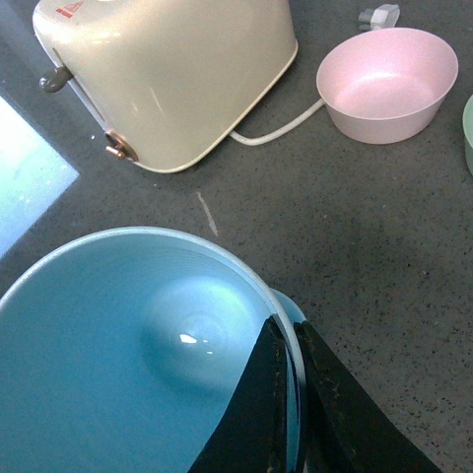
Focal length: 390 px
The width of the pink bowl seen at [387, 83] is 11 cm.
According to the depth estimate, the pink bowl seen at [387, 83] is 38 cm from the camera.
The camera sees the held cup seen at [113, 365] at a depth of 14 cm.
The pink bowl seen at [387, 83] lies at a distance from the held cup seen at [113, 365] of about 36 cm.
